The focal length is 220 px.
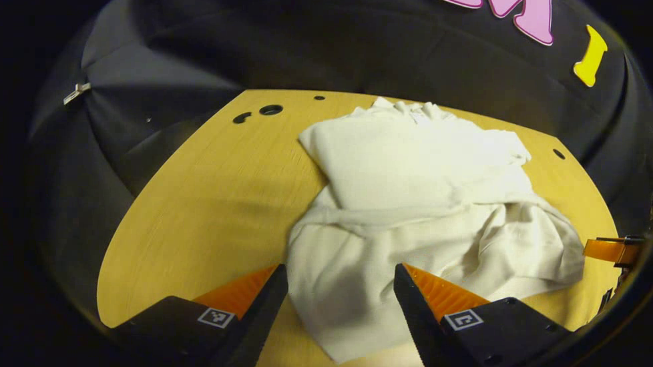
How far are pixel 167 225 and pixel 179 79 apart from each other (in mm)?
458

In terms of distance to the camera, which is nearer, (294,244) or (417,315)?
(417,315)

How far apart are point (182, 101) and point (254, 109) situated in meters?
0.252

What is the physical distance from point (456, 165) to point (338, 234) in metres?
0.201

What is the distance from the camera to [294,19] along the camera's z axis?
0.989 feet

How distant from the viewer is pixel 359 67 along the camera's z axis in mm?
410

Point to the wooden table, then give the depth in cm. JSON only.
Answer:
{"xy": [211, 197], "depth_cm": 25.5}

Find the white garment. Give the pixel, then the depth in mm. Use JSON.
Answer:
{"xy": [424, 211], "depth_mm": 218}

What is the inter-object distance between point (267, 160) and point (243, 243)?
149 mm

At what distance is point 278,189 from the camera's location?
0.266 metres

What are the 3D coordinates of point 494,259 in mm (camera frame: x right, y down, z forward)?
(161, 87, 148)

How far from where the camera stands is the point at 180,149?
0.346m

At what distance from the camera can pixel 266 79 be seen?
471 millimetres

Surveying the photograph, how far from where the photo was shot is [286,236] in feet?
0.714

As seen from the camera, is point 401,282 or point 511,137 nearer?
point 401,282

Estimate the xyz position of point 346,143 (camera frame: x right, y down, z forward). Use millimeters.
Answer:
(28, -62, 289)

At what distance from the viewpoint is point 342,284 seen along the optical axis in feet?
0.569

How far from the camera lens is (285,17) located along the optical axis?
29.8 cm

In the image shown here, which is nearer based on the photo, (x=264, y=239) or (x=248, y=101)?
(x=264, y=239)
